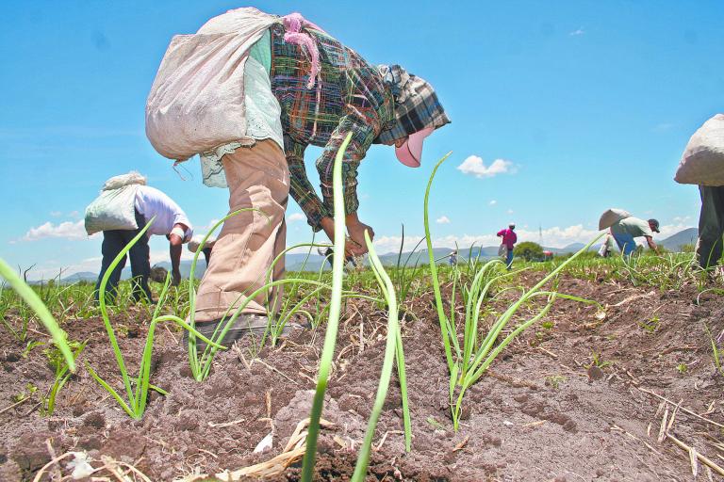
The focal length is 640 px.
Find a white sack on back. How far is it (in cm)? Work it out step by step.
Location: (203, 87)
Opposite edges: (165, 156), (246, 8)
Span in the image = sqrt((246 - 165)^2 + (156 - 8)^2) = 169 px
Physical span: about 48.9 cm
Depth = focal length * physical span / span in the image = 640 * 48.9 / 169 = 185.2 cm
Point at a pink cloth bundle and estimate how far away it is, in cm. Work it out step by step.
Location: (303, 40)
Opposite edges: (291, 13), (313, 86)
Span in the image = sqrt((313 - 291)^2 + (86 - 13)^2) = 76 px
Physical span: about 24.3 cm
Depth = focal length * physical span / span in the image = 640 * 24.3 / 76 = 204.6 cm
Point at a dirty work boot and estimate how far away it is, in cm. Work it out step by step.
Location: (236, 329)
Opposite edges: (184, 336), (299, 325)
Span in the image = sqrt((299 - 184)^2 + (336 - 325)^2) = 116 px
Physical span: about 29.6 cm
Depth = focal length * physical span / span in the image = 640 * 29.6 / 116 = 163.3 cm
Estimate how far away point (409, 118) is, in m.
2.595
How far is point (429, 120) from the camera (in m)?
2.608
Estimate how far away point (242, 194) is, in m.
1.846
